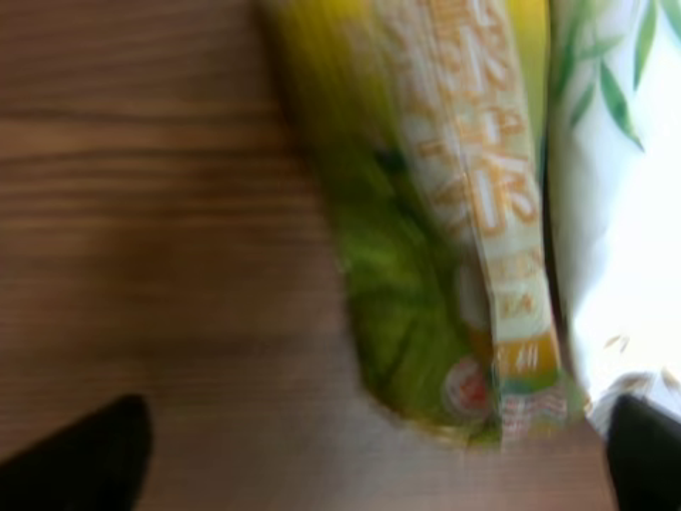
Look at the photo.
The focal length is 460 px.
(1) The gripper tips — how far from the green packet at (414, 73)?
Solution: 0.067 metres
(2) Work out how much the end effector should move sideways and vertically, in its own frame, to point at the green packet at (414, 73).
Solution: 0.008 metres right / 0.066 metres up
